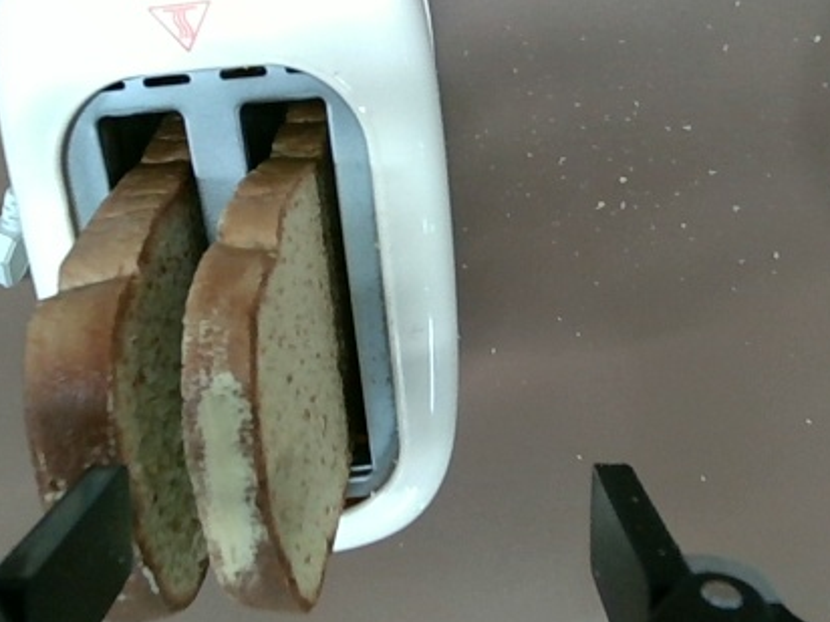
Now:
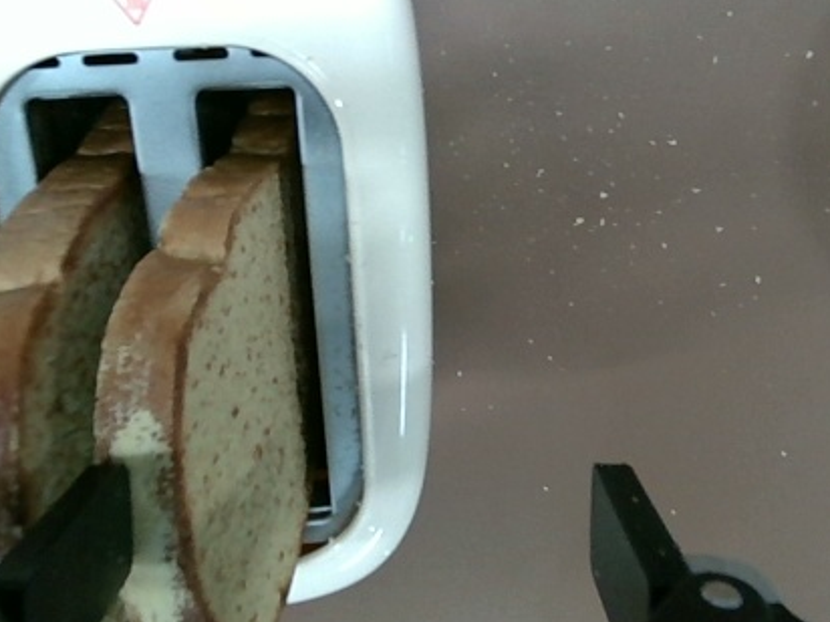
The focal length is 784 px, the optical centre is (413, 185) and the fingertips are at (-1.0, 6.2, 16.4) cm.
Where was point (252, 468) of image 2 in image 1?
[303, 429]
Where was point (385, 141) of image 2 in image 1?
[406, 141]
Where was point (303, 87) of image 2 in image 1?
[331, 97]
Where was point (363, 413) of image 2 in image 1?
[396, 382]
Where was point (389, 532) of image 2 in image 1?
[423, 489]
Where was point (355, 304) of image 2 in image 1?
[385, 286]
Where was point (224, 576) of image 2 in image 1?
[287, 517]
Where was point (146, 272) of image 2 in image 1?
[212, 261]
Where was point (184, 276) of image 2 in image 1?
[247, 261]
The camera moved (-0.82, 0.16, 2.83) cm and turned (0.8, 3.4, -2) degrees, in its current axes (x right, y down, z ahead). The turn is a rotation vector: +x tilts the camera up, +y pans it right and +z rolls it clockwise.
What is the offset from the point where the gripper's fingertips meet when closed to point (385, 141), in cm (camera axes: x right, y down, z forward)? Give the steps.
Same point in image 1: (406, 141)
Lens distortion: small
Without the rotation = (406, 141) rotated by (-0.8, -3.4, 2) degrees = (361, 151)
Parallax in x = 361 - 385 = -24 px
Pixels from centre = 361 - 413 = -52 px
Depth = (focal length * move right - pixels from centre * move ahead) / parallax = (784 * (-0.82) - (-52) * 2.83) / (-24) = (-642.88 - (-147.16)) / (-24) = -495.72 / (-24) = 20.7 cm
Right of the camera = (x - centre x) * depth / focal length = (385 - 413) * 20.7 / 784 = -0.7 cm
Down from the camera = (y - centre y) * depth / focal length = (141 - 185) * 20.7 / 784 = -1.2 cm
From the fingertips = (right, down, depth) - fingertips = (-0.7, -1.2, 20.7) - (-1.0, 6.2, 16.4) = (0.3, -7.4, 4.3) cm
If I closed now, would that point be between the fingertips? no
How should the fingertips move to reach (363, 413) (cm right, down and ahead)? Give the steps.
Same point in image 1: (396, 382)
Lens distortion: small
Without the rotation = (396, 382) rotated by (-0.8, -3.4, 2) degrees = (342, 393)
Parallax in x = 342 - 363 = -21 px
Pixels from centre = 342 - 413 = -71 px
Depth = (focal length * move right - pixels from centre * move ahead) / parallax = (784 * (-0.82) - (-71) * 2.83) / (-21) = (-642.88 - (-200.93)) / (-21) = -441.95 / (-21) = 21.0 cm
Right of the camera = (x - centre x) * depth / focal length = (363 - 413) * 21.0 / 784 = -1.3 cm
Down from the camera = (y - centre y) * depth / focal length = (413 - 185) * 21.0 / 784 = 6.1 cm
From the fingertips = (right, down, depth) - fingertips = (-1.3, 6.1, 21.0) - (-1.0, 6.2, 16.4) = (-0.3, -0.1, 4.6) cm
If I closed now, would that point be between the fingertips? no
